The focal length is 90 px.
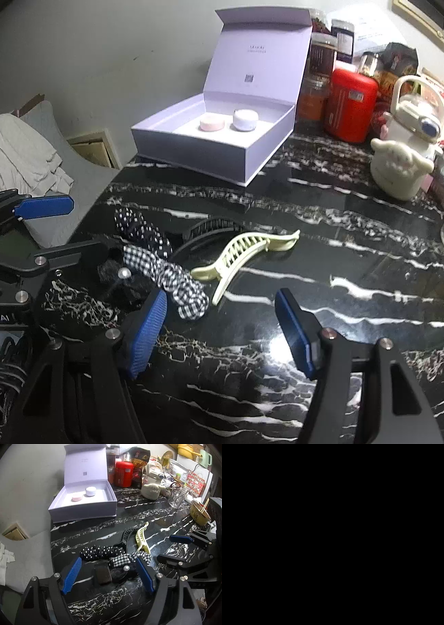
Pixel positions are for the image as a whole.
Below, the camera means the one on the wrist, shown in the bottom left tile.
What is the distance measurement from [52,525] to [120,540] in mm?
232

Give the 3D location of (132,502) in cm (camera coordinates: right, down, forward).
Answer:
(9.5, -13.5, 35.0)

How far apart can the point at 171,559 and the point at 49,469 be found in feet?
2.267

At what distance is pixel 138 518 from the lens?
288 mm

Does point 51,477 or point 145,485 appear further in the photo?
point 51,477

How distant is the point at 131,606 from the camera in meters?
0.130

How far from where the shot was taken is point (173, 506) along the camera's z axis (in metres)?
0.367

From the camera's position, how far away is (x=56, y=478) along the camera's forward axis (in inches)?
15.95

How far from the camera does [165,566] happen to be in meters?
0.183

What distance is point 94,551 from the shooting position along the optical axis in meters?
0.182

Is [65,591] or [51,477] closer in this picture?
[65,591]

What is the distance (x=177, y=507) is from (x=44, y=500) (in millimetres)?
855

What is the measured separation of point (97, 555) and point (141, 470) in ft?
1.621

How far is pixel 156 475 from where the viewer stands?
0.276 meters

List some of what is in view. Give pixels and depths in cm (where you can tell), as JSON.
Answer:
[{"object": "glass cup", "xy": [176, 497]}, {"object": "white jar", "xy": [90, 491], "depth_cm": 34.2}, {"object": "pink jar", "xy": [76, 497], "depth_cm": 32.5}, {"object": "polka-dot scrunchie", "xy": [101, 552], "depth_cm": 18.2}, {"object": "black marble table", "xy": [125, 518], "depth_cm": 28.3}, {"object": "pearl", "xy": [126, 568], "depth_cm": 14.7}]

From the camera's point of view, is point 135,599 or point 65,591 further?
point 135,599

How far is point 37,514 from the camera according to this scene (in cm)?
49.5

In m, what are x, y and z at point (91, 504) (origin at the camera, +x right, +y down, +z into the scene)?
(-0.055, -0.086, 0.240)
